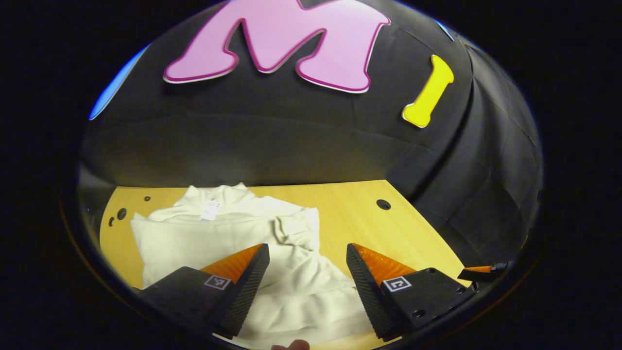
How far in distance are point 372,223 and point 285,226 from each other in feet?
0.753

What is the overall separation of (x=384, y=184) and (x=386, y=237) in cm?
27.3

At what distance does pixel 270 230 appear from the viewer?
31.6 cm

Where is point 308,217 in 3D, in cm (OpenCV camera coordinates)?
(-0.5, 10.3, 36.1)

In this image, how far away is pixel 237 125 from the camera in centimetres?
24.1

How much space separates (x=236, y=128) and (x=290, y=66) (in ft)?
0.501

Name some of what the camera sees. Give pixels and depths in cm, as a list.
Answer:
- wooden table (354, 228): 35.9 cm
- white long-sleeved garment (228, 233): 28.5 cm

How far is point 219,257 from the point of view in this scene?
23.3cm

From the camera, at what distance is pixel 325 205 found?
41.3 cm

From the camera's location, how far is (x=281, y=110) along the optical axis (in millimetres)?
240

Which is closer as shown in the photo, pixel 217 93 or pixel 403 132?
pixel 217 93

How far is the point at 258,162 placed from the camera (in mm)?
335

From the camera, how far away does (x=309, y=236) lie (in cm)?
31.4

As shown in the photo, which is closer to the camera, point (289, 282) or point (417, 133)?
point (289, 282)

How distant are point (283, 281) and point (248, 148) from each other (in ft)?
0.980

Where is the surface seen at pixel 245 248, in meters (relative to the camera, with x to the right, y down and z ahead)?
(-0.133, 0.159, 0.268)

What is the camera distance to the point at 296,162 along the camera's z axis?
364 mm

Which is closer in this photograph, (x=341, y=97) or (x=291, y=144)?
(x=341, y=97)
